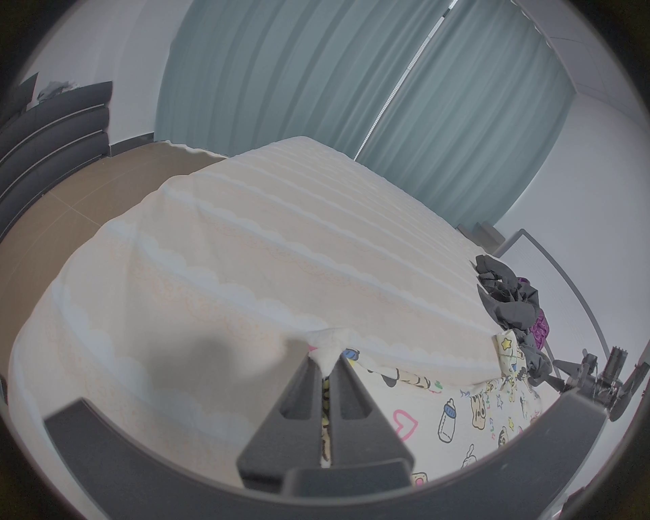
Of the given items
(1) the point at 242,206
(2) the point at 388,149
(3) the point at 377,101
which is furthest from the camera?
(2) the point at 388,149

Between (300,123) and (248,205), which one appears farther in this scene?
(300,123)

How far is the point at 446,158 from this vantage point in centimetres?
107.1

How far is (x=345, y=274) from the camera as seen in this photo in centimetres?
18.1

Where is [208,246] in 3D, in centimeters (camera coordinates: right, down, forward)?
(-9.5, -1.1, 12.9)

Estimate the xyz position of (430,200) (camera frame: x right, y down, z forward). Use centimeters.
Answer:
(91.9, -51.1, 133.1)

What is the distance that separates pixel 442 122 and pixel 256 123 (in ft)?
4.392

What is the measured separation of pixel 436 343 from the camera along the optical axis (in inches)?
6.48

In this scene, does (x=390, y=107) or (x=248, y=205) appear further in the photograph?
(x=390, y=107)

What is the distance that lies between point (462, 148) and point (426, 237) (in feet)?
4.086

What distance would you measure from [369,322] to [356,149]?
4.233ft

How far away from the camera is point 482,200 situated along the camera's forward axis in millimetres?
1283

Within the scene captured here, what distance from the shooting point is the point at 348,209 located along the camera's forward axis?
317 mm

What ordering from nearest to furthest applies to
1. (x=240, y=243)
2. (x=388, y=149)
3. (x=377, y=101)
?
(x=240, y=243), (x=377, y=101), (x=388, y=149)

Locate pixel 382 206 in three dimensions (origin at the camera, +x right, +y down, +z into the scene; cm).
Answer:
(15.8, -14.6, 45.1)

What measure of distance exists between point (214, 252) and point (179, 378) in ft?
0.309

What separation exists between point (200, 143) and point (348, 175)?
1.427 m

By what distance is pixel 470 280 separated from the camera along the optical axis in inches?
16.44

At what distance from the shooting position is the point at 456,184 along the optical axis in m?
1.207

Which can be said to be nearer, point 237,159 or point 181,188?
point 181,188

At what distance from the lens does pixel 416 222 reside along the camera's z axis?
53.2 cm

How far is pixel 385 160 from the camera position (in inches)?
45.01
